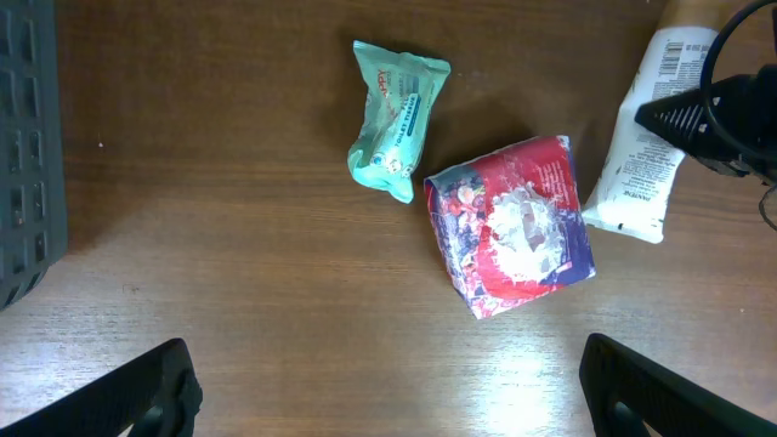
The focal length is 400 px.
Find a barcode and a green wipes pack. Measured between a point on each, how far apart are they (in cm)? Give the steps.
Barcode: pixel (670, 62), depth ≈ 31.9 cm
Green wipes pack: pixel (403, 77), depth ≈ 31.2 cm
Gap across the image ≈ 21.9 cm
Depth gap = 31.9 - 31.2 = 0.7 cm
Straight-line distance = √(gap across the image² + depth gap²) = √(21.9² + 0.7²) = 21.9 cm
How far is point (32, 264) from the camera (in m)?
0.292
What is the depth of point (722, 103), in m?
0.282
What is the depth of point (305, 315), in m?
0.378
